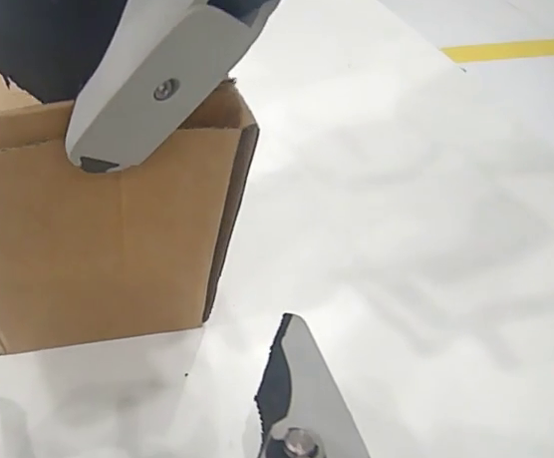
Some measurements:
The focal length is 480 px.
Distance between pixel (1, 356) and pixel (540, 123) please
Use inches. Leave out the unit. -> 66.9
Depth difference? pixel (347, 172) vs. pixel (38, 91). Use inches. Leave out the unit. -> 5.6
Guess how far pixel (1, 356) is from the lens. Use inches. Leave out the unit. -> 5.9
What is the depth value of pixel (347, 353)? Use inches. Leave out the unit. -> 7.3
